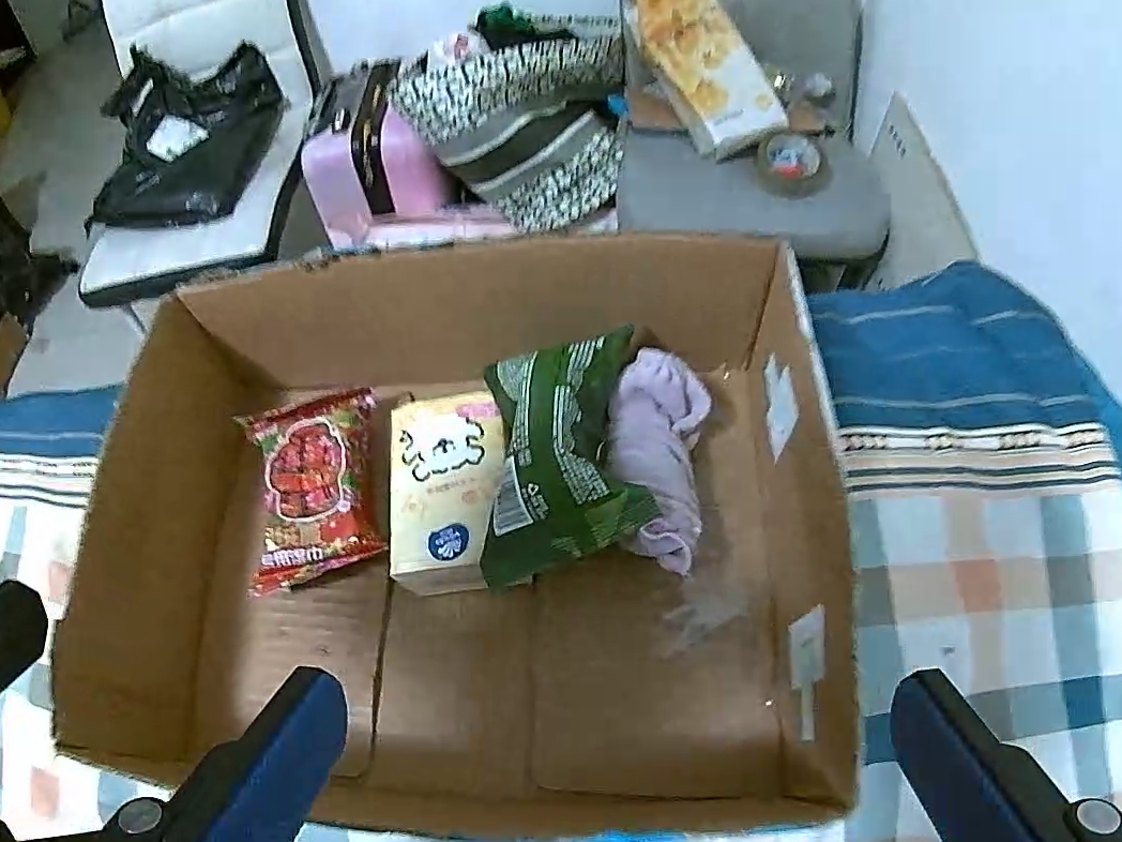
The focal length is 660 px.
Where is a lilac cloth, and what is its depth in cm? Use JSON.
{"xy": [660, 444], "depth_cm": 31.6}
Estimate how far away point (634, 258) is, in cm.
30.2
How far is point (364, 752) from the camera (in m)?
0.300
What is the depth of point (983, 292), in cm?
39.8
